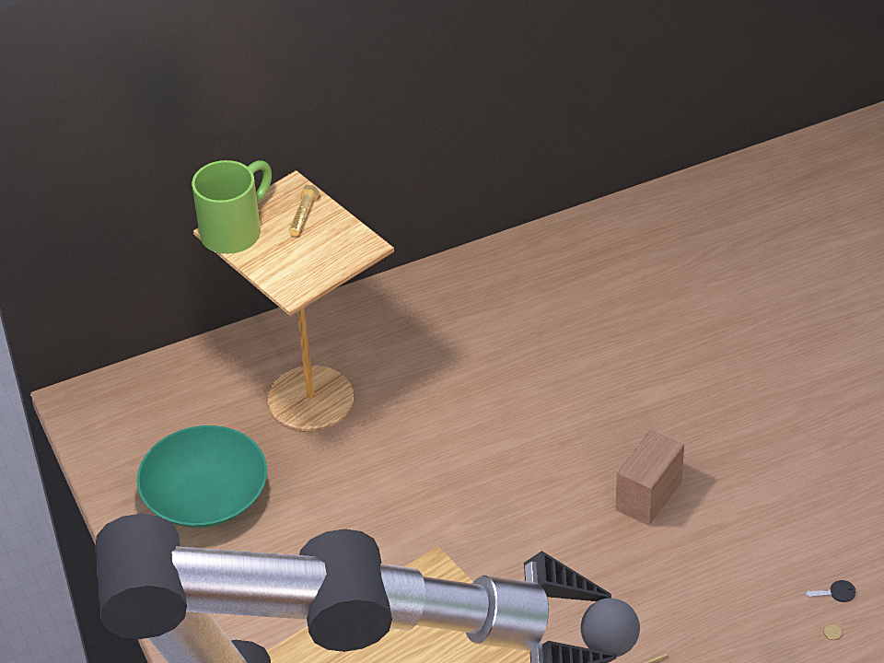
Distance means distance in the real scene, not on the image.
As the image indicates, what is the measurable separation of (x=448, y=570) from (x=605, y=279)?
1.613ft

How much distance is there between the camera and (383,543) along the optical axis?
8.276 ft

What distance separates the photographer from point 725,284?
278.9 cm

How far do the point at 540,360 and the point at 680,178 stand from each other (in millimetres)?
372

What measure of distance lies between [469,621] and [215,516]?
0.504 meters

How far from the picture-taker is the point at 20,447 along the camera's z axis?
12.725 feet

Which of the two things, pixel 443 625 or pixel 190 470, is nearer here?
pixel 443 625

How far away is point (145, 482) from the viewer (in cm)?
255.9

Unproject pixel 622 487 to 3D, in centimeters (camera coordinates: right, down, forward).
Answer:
(20.1, 17.4, 250.9)

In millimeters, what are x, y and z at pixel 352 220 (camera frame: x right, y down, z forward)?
(-100, -123, 2502)

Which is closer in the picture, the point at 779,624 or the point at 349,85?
the point at 779,624

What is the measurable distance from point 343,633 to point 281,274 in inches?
19.93

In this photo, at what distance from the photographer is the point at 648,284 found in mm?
2792

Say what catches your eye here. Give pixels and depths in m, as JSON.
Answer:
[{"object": "block", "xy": [649, 477], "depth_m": 2.490}, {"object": "coin", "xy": [832, 632], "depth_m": 2.416}]

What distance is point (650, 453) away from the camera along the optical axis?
2.514 metres

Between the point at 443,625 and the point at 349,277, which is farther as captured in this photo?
the point at 349,277

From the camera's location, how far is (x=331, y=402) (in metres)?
2.662

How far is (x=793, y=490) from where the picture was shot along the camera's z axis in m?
2.557
